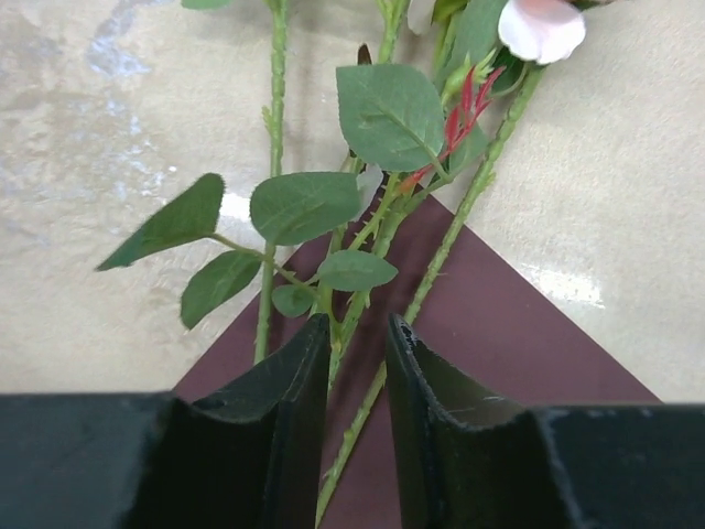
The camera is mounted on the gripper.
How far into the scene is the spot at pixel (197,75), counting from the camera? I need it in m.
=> around 0.202 m
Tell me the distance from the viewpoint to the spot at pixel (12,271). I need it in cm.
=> around 21.0 cm
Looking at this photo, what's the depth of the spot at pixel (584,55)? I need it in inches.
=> around 7.4 in
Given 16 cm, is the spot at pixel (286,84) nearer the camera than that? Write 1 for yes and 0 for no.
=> 0
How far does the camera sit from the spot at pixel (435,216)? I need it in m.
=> around 0.192 m
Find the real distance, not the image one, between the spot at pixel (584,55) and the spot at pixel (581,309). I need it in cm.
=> around 11.1 cm
